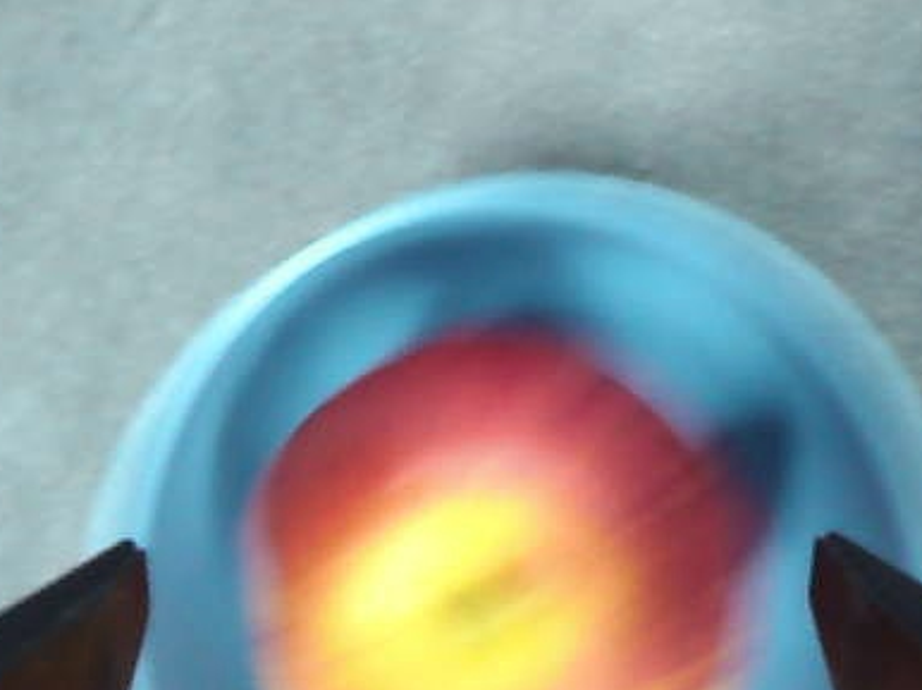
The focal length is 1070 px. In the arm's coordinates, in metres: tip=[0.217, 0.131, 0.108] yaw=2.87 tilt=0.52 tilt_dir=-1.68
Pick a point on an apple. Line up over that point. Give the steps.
Apple: at (495, 555)
Going straight down, the gripper lands at: (501, 555)
Gap right in the picture: about 0.000 m
Gap up in the picture: about 0.000 m
Picture right, in the arm's axes = (cos(yaw), sin(yaw)) = (cos(2.87), sin(2.87)) = (-0.963, 0.268)
Picture up, in the arm's axes = (-sin(yaw), cos(yaw)) = (-0.268, -0.963)
Move = gap right * picture right + gap up * picture up = 0.000 * (-0.963, 0.268) + 0.000 * (-0.268, -0.963) = (0.000, 0.000) m
Target = tip + move = (0.217, 0.131) + (0.000, 0.000) = (0.217, 0.131) m
Distance to move = sqrt(0.000^2 + 0.000^2) = 0.000 m
Lined up already (within 0.02 m)? 0.000 < 0.02, so yes
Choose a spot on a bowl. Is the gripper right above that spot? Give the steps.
Bowl: at (712, 318)
Going straight down, the gripper lands at: (501, 555)
Gap right in the picture: about 0.033 m
Gap up in the picture: about 0.037 m
Picture right, in the arm's axes = (cos(yaw), sin(yaw)) = (cos(2.87), sin(2.87)) = (-0.963, 0.268)
Picture up, in the arm's axes = (-sin(yaw), cos(yaw)) = (-0.268, -0.963)
Move = gap right * picture right + gap up * picture up = 0.033 * (-0.963, 0.268) + 0.037 * (-0.268, -0.963) = (-0.042, -0.027) m
Target = tip + move = (0.217, 0.131) + (-0.042, -0.027) = (0.175, 0.104) m
Distance to move = sqrt((-0.042)^2 + (-0.027)^2) = 0.050 m
Lined up (within 0.02 m)? 0.050 >= 0.02, so no
